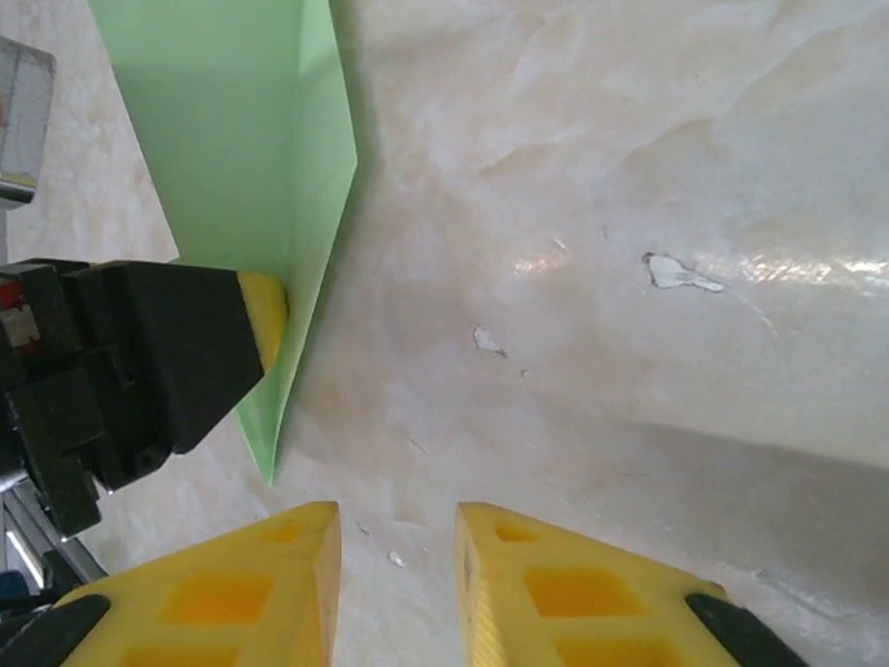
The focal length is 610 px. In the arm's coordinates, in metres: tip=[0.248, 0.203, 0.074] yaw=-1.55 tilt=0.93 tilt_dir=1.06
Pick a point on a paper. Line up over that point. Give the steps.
Paper: pixel (241, 28)
Where the gripper would land: (614, 452)
Gap right in the picture ≈ -0.128 m
Gap up in the picture ≈ 0.128 m
Picture right, in the arm's axes = (cos(yaw), sin(yaw)) = (cos(-1.55), sin(-1.55)) = (0.021, -1.000)
Picture up, in the arm's axes = (-sin(yaw), cos(yaw)) = (1.000, 0.021)
Move = gap right × picture right + gap up × picture up = -0.128 × (0.021, -1.000) + 0.128 × (1.000, 0.021) = (0.125, 0.131) m
New position = tip + move = (0.248, 0.203) + (0.125, 0.131) = (0.373, 0.334) m
Distance to move = √(0.125² + 0.131²) = 0.181 m
Already lined up (within 0.02 m)? 0.181 ≥ 0.02, so no
